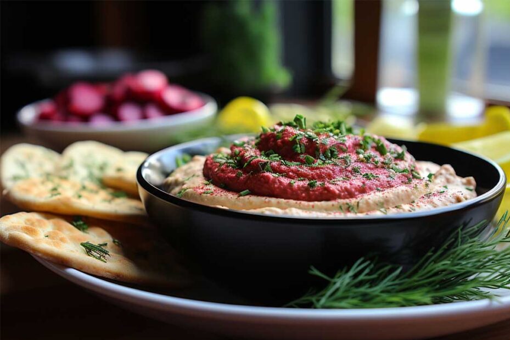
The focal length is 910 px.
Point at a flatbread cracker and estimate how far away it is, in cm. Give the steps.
Pixel: (76, 199)
Opposite edges: (10, 189), (145, 211)
Size in pixels = √((145 − 10)² + (211 − 189)²) = 137 px
Actual size ≈ 6.7 cm
Depth = focal length × actual size ÷ size in pixels = 910 × 6.7 ÷ 137 = 44.5 cm
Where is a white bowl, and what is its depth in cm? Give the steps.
Pixel: (116, 130)
Opposite edges: (25, 132), (212, 118)
Size in pixels = √((212 − 25)² + (132 − 118)²) = 188 px
Actual size ≈ 13.6 cm
Depth = focal length × actual size ÷ size in pixels = 910 × 13.6 ÷ 188 = 65.8 cm
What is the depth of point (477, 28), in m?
0.771
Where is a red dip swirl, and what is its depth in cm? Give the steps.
Pixel: (310, 162)
Opposite edges: (205, 164), (414, 162)
Size in pixels = √((414 − 205)² + (164 − 162)²) = 209 px
Actual size ≈ 9.5 cm
Depth = focal length × actual size ÷ size in pixels = 910 × 9.5 ÷ 209 = 41.4 cm
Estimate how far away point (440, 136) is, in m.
0.567
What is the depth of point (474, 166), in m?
0.451
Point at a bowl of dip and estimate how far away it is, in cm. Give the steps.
Pixel: (311, 202)
Opposite edges: (145, 208), (502, 191)
Size in pixels = √((502 − 145)² + (208 − 191)²) = 357 px
Actual size ≈ 15.4 cm
Depth = focal length × actual size ÷ size in pixels = 910 × 15.4 ÷ 357 = 39.3 cm
